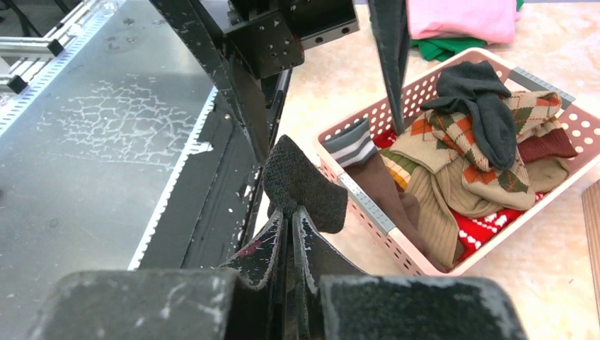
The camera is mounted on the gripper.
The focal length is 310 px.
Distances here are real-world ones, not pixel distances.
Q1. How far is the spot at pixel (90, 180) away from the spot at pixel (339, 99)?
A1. Approx. 40.6 centimeters.

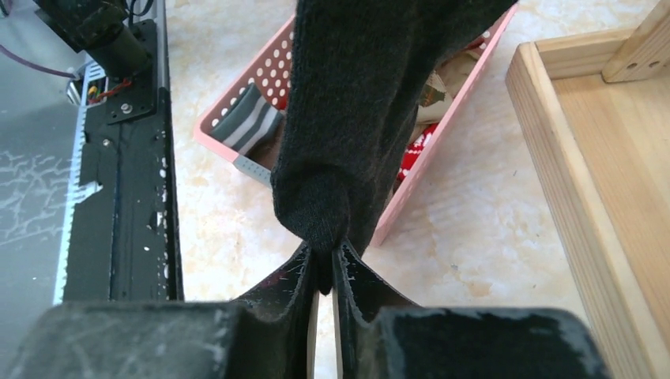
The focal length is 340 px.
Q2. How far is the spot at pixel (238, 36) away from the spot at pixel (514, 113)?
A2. Approx. 39.3 centimeters.

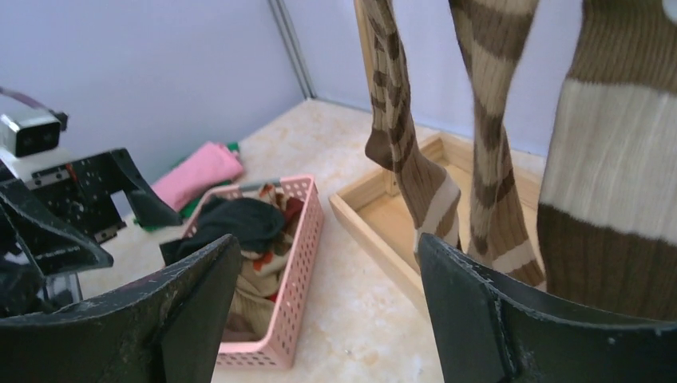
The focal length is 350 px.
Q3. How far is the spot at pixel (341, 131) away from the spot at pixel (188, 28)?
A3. Approx. 43.3 centimeters.

